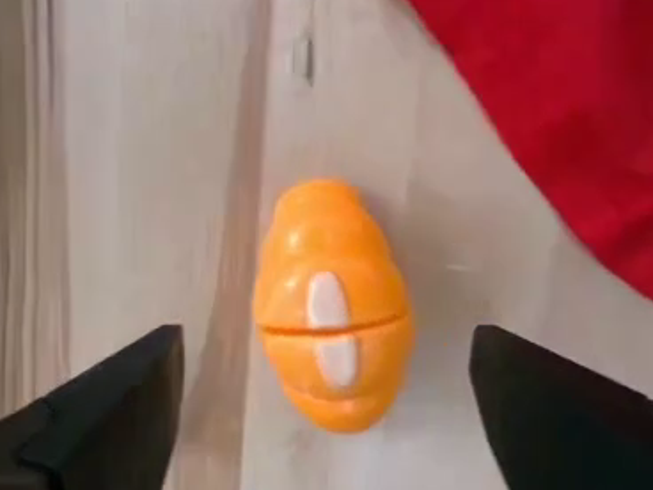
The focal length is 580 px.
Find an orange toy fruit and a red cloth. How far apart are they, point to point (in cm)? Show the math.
Orange toy fruit: pixel (329, 302), depth ~ 14.3 cm
Red cloth: pixel (648, 45), depth ~ 15.1 cm
Gap across the image ~ 10.9 cm
Depth gap = 15.1 - 14.3 = 0.8 cm
Distance = sqrt(gap across the image**2 + depth gap**2) = sqrt(10.9**2 + 0.8**2) = 10.9 cm
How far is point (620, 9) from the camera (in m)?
0.146
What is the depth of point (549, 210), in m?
0.169
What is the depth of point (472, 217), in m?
0.171
